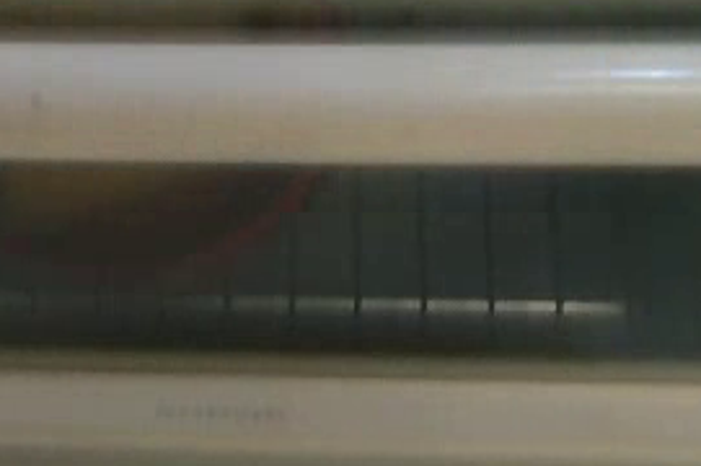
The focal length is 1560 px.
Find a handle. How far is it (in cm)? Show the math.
Pixel: (221, 102)
Endpoints: (154, 159), (155, 42)
Span in the image = sqrt((155 - 154)^2 + (159 - 42)^2) = 117 px
Real span: about 2.2 cm
Depth = focal length * real span / span in the image = 1560 * 2.2 / 117 = 29.3 cm
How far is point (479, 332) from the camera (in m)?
0.491
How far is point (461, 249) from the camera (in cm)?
47.7
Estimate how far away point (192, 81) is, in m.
0.297
